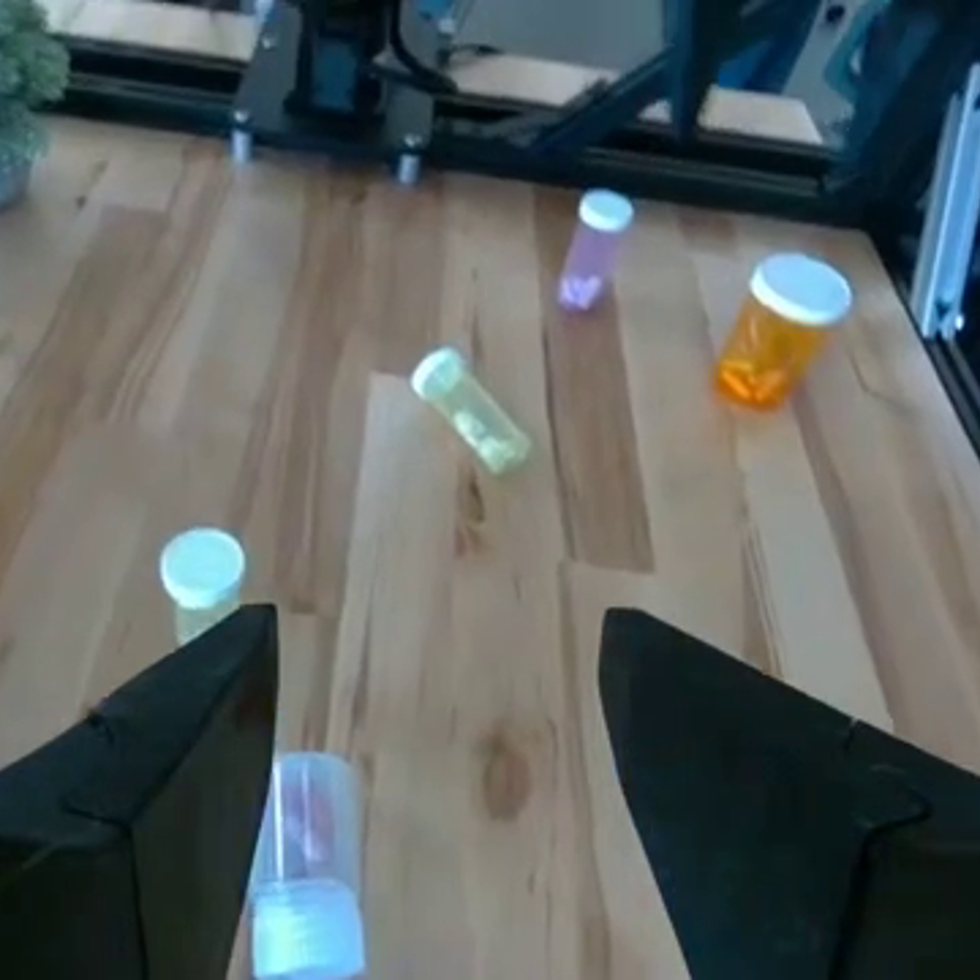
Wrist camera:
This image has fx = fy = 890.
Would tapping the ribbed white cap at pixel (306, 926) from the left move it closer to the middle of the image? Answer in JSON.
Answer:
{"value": "yes"}
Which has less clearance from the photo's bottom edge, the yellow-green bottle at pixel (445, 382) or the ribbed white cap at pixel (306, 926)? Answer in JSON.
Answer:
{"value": "the ribbed white cap"}
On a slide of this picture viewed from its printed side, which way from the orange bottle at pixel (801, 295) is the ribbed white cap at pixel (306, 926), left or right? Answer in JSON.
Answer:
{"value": "left"}
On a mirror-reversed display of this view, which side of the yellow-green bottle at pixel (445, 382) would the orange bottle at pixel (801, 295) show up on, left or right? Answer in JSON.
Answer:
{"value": "left"}
